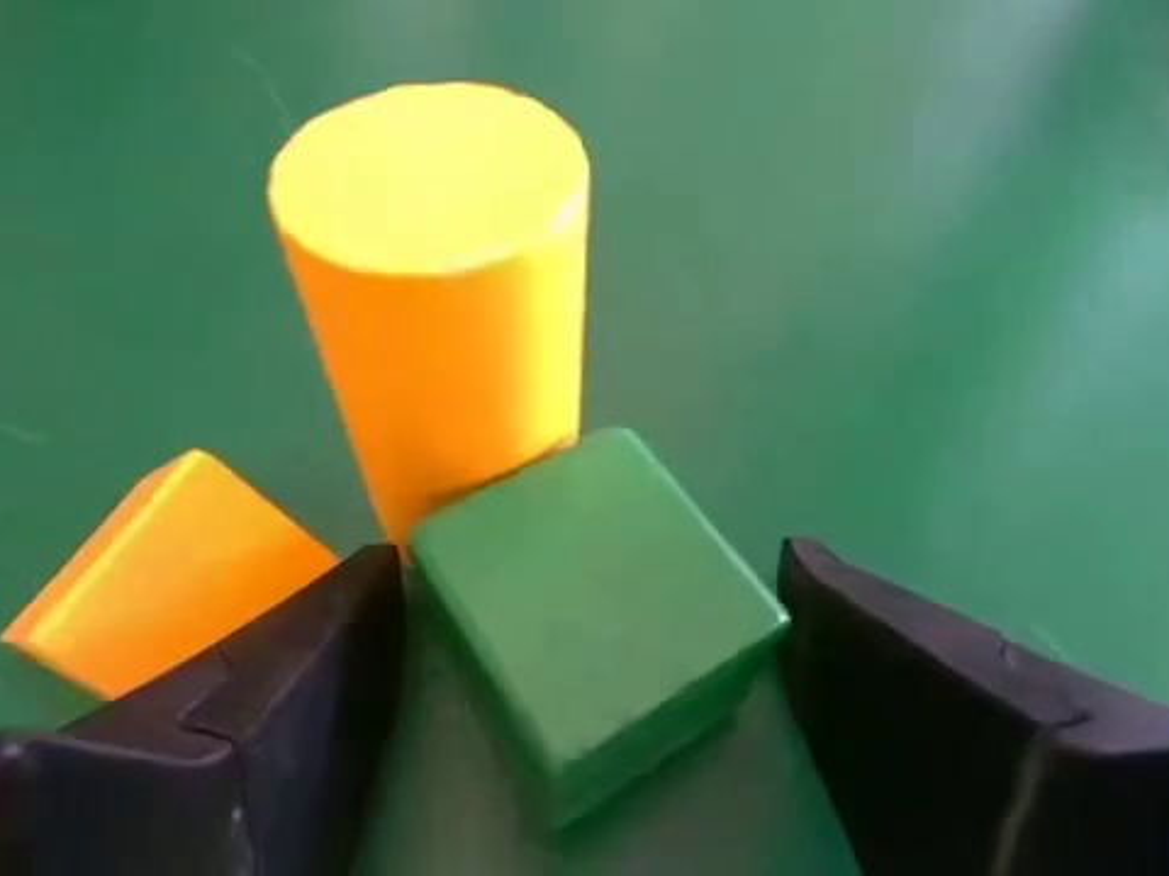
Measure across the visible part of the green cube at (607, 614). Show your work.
True size ≈ 2.9 cm
Edge pixels: (481, 680), (735, 549)
Size in pixels = √((735 - 481)² + (680 - 549)²) = 286 px
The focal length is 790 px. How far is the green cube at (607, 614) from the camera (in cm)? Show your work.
Distance = focal length × true size / size in pixels = 790 × 2.9 / 286 = 8.0 cm
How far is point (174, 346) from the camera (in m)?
0.140
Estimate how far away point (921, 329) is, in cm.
13.8
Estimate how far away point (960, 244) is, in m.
0.151
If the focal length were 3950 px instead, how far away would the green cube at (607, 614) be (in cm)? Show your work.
Distance = focal length × true size / size in pixels = 3950 × 2.9 / 286 = 40.1 cm
